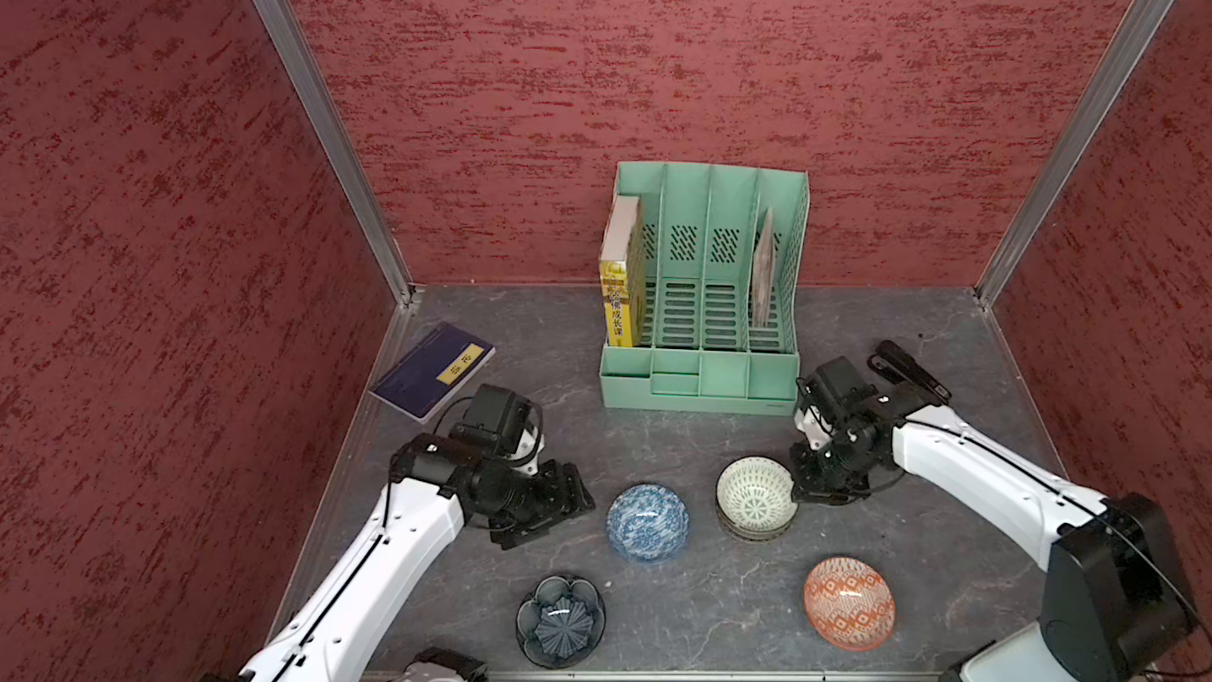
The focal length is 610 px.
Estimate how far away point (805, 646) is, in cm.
81.5
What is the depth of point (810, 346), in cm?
113.7
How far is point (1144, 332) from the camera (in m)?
0.868
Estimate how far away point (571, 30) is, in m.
0.877
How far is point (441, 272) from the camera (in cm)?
124.2
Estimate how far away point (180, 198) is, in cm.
69.9
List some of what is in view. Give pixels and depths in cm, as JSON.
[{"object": "dark flower pattern bowl", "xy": [560, 621], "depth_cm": 82.3}, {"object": "yellow book", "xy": [622, 255], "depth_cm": 90.2}, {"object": "pink thin book", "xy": [764, 251], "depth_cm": 103.0}, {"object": "navy blue notebook", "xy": [427, 373], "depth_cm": 109.2}, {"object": "orange patterned bowl", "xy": [850, 604], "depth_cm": 84.0}, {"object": "green desk file organizer", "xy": [722, 245], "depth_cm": 118.2}]
